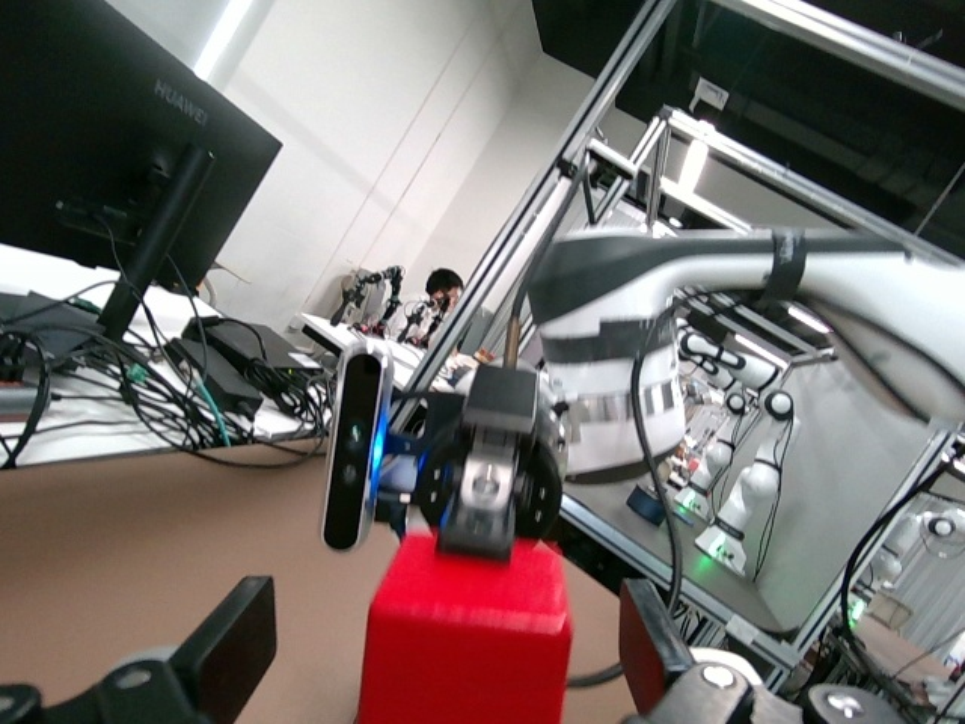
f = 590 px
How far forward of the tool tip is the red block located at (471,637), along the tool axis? 0.042 metres.
